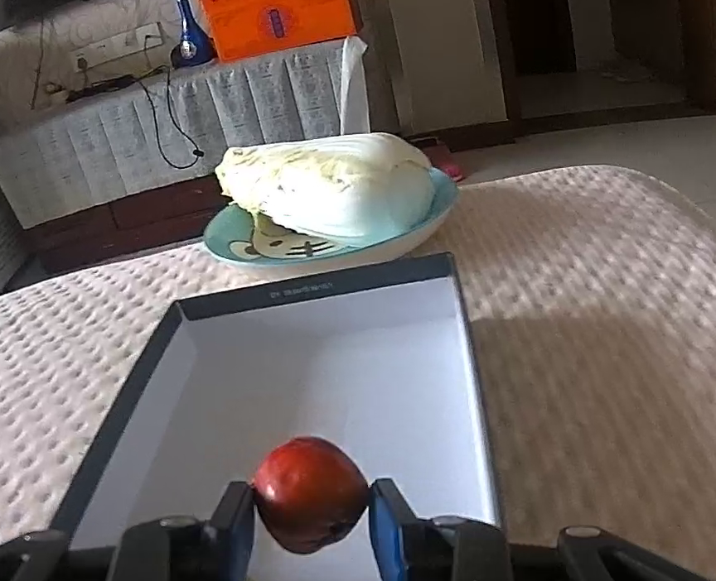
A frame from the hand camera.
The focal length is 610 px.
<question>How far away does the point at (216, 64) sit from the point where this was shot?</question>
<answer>1684 millimetres</answer>
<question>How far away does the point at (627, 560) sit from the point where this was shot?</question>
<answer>78 millimetres</answer>
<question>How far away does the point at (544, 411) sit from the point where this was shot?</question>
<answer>286 millimetres</answer>
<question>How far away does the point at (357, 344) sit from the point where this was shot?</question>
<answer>361 millimetres</answer>
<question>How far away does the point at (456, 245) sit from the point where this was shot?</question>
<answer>461 millimetres</answer>
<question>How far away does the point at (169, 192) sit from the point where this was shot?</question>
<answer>1816 millimetres</answer>
